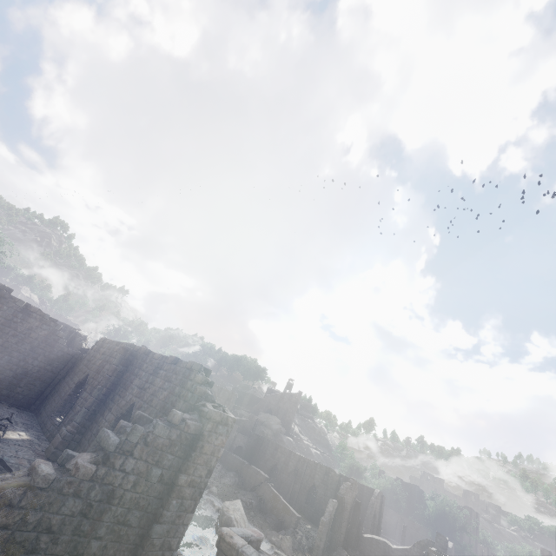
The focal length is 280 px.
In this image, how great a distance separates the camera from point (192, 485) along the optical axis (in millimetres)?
9883

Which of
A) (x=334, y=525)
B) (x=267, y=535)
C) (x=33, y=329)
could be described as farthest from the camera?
(x=334, y=525)

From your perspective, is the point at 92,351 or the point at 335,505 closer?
the point at 92,351

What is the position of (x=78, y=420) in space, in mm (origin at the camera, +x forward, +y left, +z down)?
(15781, 11318, 8063)

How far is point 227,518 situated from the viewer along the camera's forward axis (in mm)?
26750

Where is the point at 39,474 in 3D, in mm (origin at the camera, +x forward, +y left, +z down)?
(7176, 6155, 5079)

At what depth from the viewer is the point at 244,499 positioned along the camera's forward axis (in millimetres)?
35938

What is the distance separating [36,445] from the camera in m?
15.9

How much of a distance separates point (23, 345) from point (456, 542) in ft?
251

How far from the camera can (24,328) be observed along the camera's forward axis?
21625 mm

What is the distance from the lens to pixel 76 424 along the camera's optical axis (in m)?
15.7

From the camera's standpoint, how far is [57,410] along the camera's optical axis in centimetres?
1936

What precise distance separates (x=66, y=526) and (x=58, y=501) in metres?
0.78

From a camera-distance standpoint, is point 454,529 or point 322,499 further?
point 454,529

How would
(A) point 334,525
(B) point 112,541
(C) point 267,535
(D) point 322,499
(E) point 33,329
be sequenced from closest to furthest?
(B) point 112,541, (E) point 33,329, (C) point 267,535, (A) point 334,525, (D) point 322,499

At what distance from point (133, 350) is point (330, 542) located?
34331mm

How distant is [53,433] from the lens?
17.6 m

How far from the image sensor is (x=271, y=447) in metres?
50.0

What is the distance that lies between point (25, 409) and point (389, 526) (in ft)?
229

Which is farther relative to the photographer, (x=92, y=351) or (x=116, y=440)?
(x=92, y=351)

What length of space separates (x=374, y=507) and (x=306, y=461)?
11919 mm

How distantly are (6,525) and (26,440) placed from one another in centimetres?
1264

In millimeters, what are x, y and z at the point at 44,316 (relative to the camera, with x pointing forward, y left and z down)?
(22531, 18905, 3133)
